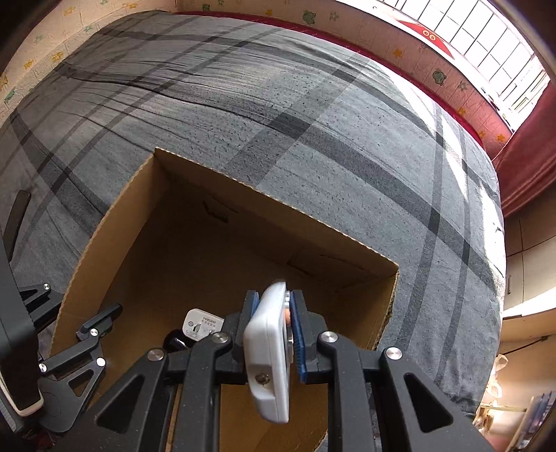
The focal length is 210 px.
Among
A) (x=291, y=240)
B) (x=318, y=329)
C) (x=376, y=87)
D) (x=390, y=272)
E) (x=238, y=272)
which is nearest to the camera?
(x=318, y=329)

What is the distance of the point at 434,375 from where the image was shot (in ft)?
0.70

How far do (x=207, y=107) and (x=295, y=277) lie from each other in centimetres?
32.7

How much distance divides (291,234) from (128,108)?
0.43m

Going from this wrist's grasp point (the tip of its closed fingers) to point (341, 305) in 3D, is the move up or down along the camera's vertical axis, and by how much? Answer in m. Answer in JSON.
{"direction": "down", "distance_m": 0.031}

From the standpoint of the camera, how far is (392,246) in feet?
0.91

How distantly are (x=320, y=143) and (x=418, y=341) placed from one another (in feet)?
1.12

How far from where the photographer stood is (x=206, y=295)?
8.67 inches

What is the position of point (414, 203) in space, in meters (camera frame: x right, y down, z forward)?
(0.243, -0.066, 0.310)

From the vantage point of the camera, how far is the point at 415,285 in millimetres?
262

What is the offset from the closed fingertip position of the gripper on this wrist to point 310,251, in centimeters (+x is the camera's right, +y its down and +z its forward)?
(3.0, -2.8, 5.0)

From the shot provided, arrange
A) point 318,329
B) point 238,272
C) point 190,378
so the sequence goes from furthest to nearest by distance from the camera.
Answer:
point 238,272 → point 318,329 → point 190,378

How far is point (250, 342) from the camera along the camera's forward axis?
0.206 ft

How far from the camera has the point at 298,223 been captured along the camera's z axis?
5.93 inches

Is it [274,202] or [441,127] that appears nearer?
[274,202]

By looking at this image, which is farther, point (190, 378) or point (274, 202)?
point (274, 202)

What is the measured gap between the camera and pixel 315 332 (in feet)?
0.28

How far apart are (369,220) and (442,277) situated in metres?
0.17

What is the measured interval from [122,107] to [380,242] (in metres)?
0.55

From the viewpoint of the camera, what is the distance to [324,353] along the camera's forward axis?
70 millimetres

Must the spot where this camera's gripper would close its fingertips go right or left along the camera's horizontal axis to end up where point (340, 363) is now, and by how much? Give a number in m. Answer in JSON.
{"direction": "right", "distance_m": 0.021}

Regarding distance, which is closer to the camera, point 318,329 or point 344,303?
point 318,329

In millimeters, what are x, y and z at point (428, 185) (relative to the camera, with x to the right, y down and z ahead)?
(306, -110, 333)

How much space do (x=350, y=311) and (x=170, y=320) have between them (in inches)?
7.39

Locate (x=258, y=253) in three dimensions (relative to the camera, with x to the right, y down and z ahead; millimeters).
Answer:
(-17, 14, 237)

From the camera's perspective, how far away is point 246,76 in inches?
14.36

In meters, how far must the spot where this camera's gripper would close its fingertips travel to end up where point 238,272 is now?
0.11
